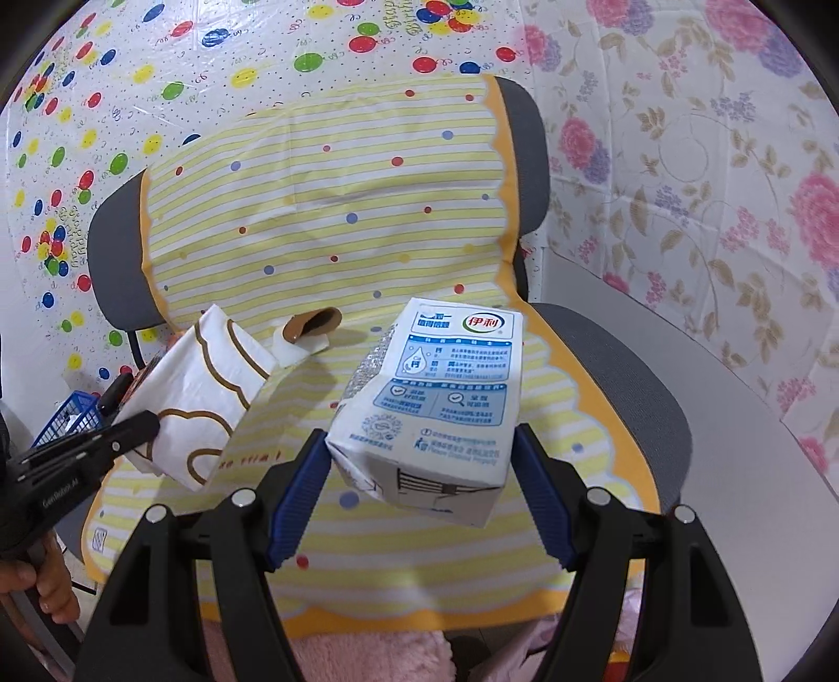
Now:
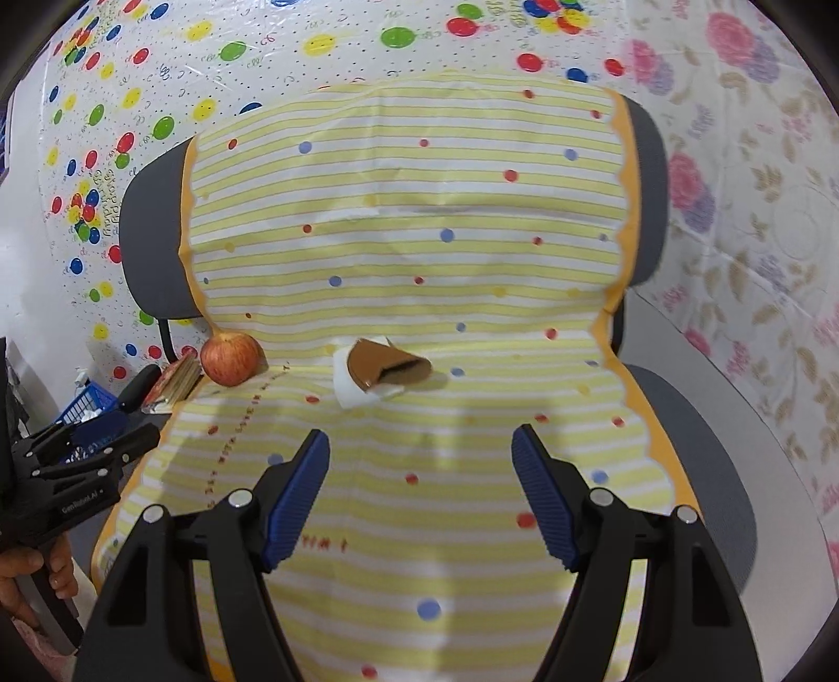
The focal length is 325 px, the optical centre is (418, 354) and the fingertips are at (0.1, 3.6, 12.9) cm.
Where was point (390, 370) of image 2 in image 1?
[311, 325]
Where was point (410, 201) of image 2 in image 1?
[319, 195]
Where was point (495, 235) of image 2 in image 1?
[391, 211]
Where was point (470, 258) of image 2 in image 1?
[373, 233]
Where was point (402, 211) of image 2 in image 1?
[314, 205]
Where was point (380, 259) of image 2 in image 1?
[302, 246]
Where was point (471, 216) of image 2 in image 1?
[369, 199]
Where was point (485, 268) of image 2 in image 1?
[387, 239]
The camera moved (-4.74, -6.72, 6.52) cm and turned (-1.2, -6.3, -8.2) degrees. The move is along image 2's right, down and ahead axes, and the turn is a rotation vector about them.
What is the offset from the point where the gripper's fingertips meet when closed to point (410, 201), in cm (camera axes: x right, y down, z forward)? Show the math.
Match in image 1: (319, 195)
Lens distortion: too large to triangulate
Estimated depth ~ 31.2 cm
Right of the camera ~ -0.8 cm
Down from the camera ~ -16.0 cm
Offset = (right, down, depth) - fingertips = (-0.8, -16.0, 31.2) - (0.1, 3.6, 12.9) = (-0.9, -19.6, 18.3) cm
Is that point where the fingertips would close? no
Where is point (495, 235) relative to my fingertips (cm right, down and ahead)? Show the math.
Match in image 1: (391, 211)
Lens distortion: too large to triangulate
Estimated depth ~ 32.5 cm
Right of the camera ~ 8.3 cm
Down from the camera ~ -12.8 cm
Offset = (right, down, depth) - fingertips = (8.3, -12.8, 32.5) - (0.1, 3.6, 12.9) = (8.2, -16.4, 19.6) cm
Is that point where the fingertips would close? no
